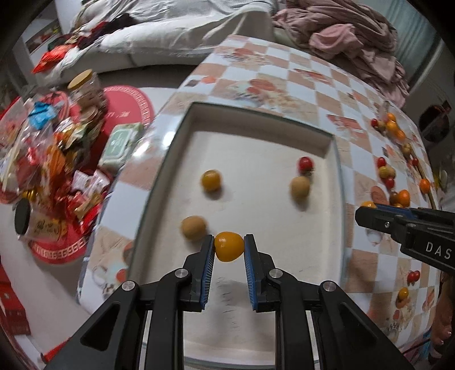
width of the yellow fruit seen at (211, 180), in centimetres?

Measured across, the yellow fruit seen at (211, 180) comes to 2.3 cm.

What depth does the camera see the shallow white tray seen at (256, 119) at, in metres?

The shallow white tray seen at (256, 119) lies at roughly 0.226 m from the camera.

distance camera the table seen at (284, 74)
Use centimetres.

The camera is separated from the table seen at (284, 74) by 32.0 cm.

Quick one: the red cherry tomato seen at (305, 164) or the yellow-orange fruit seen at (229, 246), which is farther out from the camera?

For the yellow-orange fruit seen at (229, 246) versus the red cherry tomato seen at (305, 164), the deeper object is the red cherry tomato.

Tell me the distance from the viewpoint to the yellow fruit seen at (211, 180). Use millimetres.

From the viewpoint of this photo, the yellow fruit seen at (211, 180) is 187 mm away.

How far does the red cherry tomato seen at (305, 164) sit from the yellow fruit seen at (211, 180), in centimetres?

The estimated distance from the red cherry tomato seen at (305, 164) to the yellow fruit seen at (211, 180) is 11.8 cm.

